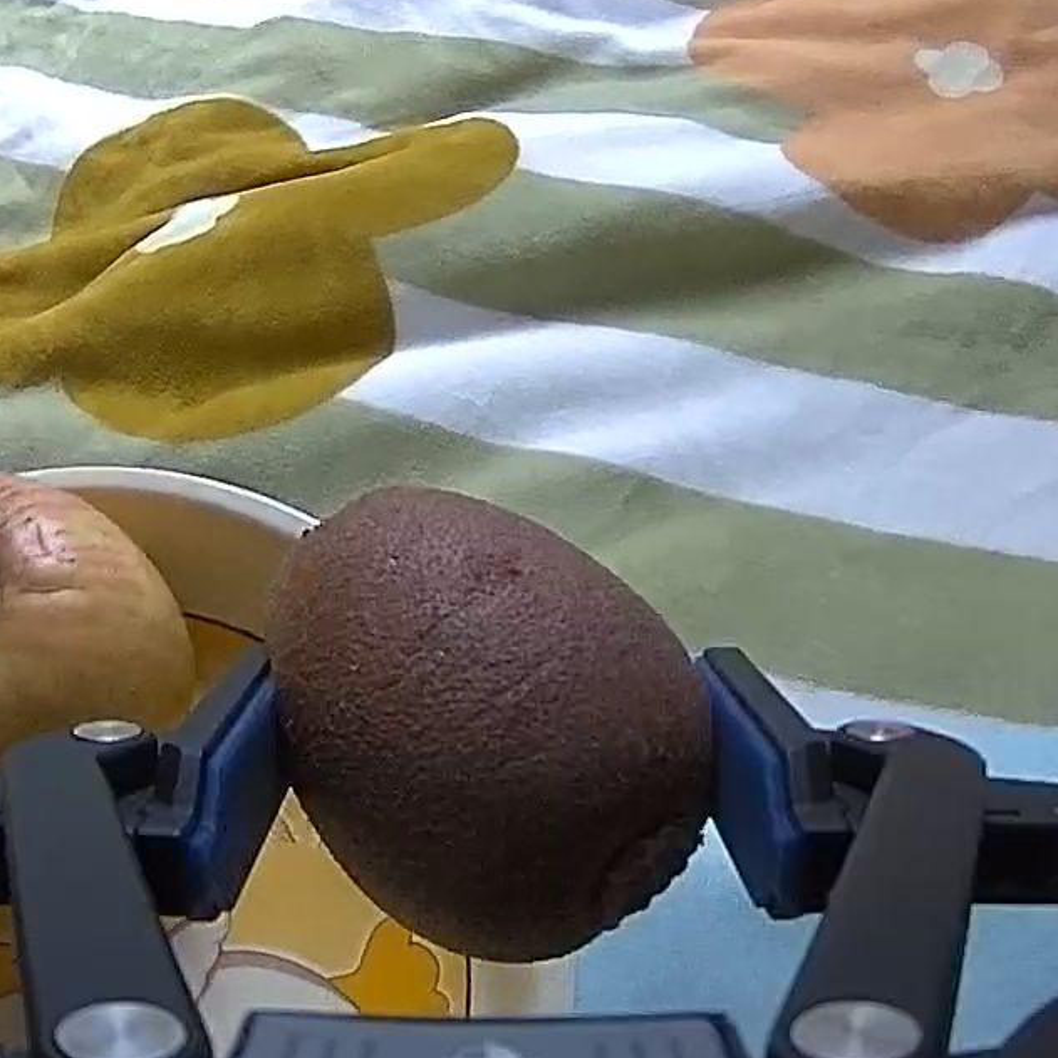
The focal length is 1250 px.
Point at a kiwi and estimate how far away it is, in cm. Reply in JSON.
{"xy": [490, 720], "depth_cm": 11.6}
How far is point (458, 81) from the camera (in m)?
0.66
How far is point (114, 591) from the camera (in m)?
0.21
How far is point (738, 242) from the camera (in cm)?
54.9
